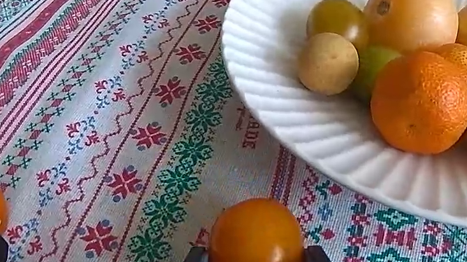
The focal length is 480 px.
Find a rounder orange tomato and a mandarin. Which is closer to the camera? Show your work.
Rounder orange tomato: at (257, 249), depth ≈ 13.1 cm
Mandarin: at (420, 105), depth ≈ 15.5 cm
Depths: 13.1 < 15.5
Closer: rounder orange tomato
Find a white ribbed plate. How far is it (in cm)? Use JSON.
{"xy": [462, 189], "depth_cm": 15.0}
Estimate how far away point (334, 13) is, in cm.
20.3
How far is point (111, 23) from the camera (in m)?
0.278
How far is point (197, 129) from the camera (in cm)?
22.0
